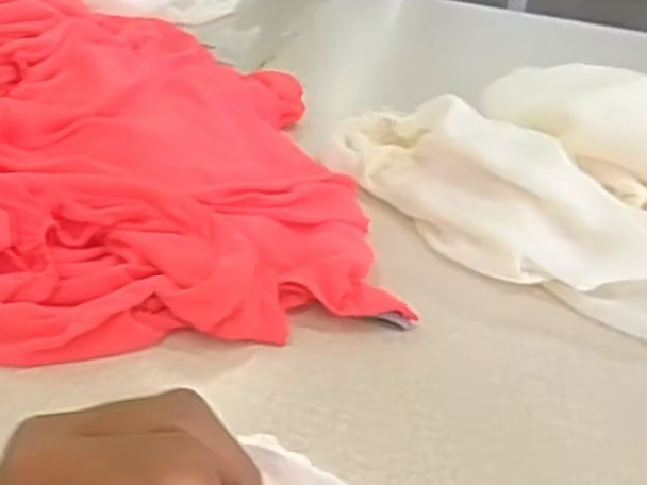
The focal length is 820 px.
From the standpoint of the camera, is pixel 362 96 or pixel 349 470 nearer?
pixel 349 470

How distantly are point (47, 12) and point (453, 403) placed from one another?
0.548 meters

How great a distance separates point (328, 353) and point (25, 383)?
0.682 ft

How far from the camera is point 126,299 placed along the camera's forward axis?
55.0 cm

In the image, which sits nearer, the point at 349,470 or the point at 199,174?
the point at 349,470

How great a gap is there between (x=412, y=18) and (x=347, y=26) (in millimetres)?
95

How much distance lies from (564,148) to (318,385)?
0.328 meters

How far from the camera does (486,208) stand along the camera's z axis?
2.358 feet

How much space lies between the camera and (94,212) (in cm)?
61.4

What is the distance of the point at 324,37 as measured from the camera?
1.275m

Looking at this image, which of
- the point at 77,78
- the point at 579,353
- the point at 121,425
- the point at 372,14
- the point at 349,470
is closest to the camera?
the point at 121,425

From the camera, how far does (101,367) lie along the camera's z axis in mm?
526

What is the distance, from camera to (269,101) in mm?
846

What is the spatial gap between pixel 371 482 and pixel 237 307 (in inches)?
5.60

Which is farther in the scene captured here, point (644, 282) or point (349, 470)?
point (644, 282)

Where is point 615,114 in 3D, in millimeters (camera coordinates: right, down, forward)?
(234, -108, 746)

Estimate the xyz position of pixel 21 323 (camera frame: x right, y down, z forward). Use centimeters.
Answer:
(-19.6, 5.4, 50.9)

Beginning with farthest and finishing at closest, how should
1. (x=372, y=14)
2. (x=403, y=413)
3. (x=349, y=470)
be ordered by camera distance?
(x=372, y=14), (x=403, y=413), (x=349, y=470)

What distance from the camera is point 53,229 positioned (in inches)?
22.76

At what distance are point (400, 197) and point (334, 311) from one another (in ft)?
0.601

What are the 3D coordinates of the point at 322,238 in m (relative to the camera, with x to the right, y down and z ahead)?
(-0.004, -0.003, 0.659)

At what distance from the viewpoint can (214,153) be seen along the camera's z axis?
2.362 ft

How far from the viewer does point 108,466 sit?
0.223 m
